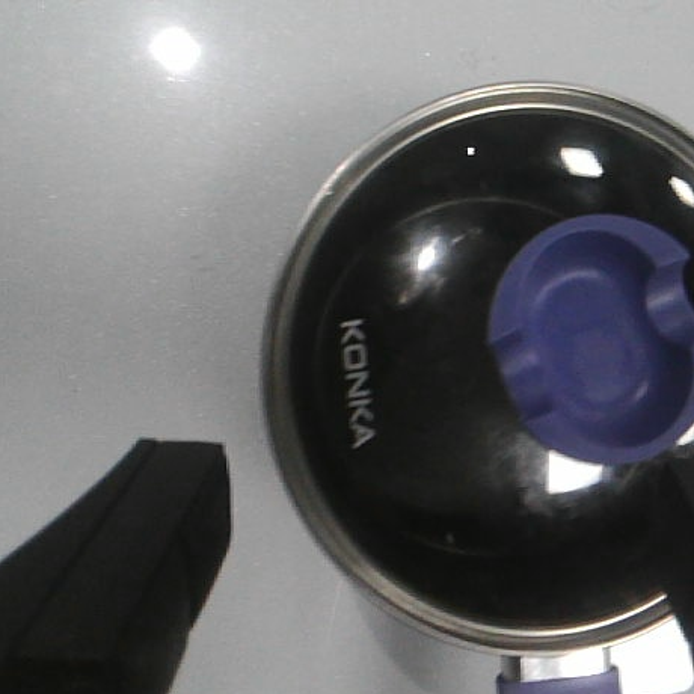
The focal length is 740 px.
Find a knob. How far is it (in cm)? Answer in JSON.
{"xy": [607, 361], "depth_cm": 18.9}
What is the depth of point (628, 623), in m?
0.222
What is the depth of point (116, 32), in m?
0.307
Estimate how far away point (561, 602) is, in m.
0.221
